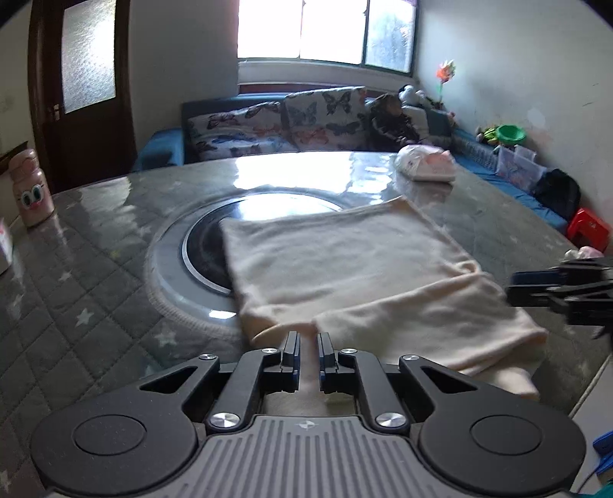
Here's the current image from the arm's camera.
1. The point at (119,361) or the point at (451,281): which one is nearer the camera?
The point at (119,361)
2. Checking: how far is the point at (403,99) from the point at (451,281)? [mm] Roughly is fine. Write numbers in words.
Two thousand four hundred seventy-six millimetres
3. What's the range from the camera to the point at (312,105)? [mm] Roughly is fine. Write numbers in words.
One thousand seven hundred eleven millimetres
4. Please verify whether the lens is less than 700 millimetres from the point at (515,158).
No
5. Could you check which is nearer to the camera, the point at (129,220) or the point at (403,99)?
The point at (129,220)
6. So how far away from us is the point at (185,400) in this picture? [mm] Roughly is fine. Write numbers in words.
Sixty-five millimetres
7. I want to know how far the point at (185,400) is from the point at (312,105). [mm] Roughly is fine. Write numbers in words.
Two thousand ten millimetres
